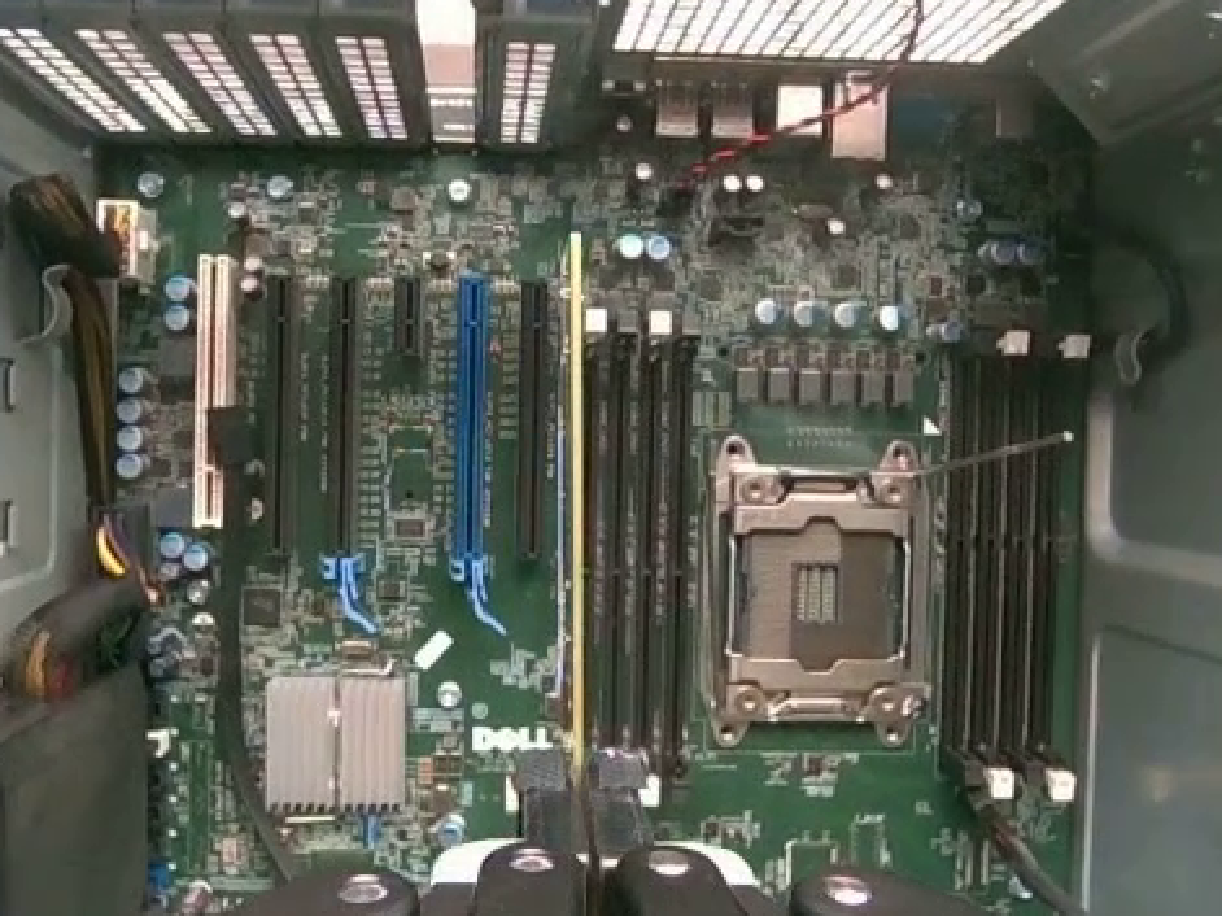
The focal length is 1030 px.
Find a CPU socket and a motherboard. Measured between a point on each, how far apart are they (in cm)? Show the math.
CPU socket: pixel (815, 551), depth ≈ 33.8 cm
Motherboard: pixel (603, 426), depth ≈ 33.6 cm
Difference in the image plane ≈ 8.2 cm
Depth difference = 33.8 − 33.6 = 0.2 cm
Distance = √(difference in the image plane² + depth difference²) = √(8.2² + 0.2²) = 8.2 cm
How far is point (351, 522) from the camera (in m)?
0.326
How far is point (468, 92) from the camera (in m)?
0.278
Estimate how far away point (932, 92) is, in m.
0.322
